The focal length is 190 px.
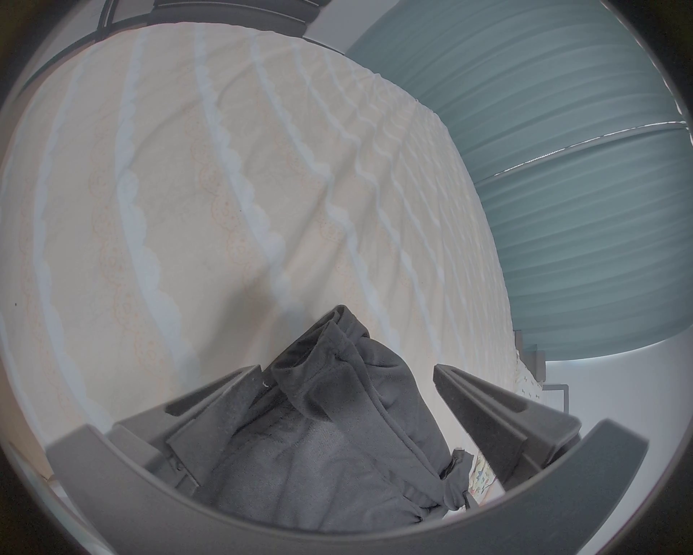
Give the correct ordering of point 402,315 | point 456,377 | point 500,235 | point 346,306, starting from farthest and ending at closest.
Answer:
point 500,235 → point 402,315 → point 346,306 → point 456,377

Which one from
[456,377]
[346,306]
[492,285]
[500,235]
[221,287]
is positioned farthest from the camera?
[500,235]

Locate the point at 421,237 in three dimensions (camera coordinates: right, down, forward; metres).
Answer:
(0.116, -0.061, 0.271)

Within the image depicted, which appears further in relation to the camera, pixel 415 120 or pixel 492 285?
pixel 492 285

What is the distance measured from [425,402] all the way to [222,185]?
1.062 ft

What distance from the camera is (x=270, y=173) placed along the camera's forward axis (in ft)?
0.450

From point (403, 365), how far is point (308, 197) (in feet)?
0.598

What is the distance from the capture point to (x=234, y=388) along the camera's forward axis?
0.066m

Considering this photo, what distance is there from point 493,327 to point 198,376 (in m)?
0.749

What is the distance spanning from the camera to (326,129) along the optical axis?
0.630 feet

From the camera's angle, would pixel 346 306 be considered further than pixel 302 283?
Yes

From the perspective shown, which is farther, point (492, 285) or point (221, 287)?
point (492, 285)

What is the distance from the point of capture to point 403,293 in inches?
8.41

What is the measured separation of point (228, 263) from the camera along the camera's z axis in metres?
0.107

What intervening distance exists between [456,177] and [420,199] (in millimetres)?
438

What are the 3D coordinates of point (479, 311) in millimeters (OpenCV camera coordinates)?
(354, 89, 428)

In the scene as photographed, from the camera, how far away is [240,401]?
6.9 cm

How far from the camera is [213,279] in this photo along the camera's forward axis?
3.93 inches

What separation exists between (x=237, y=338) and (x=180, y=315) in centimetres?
3.6

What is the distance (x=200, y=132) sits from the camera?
10.2cm

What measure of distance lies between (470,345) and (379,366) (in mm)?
315

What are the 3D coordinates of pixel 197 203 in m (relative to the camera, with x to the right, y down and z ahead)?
(-0.097, -0.048, 0.099)

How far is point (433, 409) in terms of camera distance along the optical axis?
0.226 meters
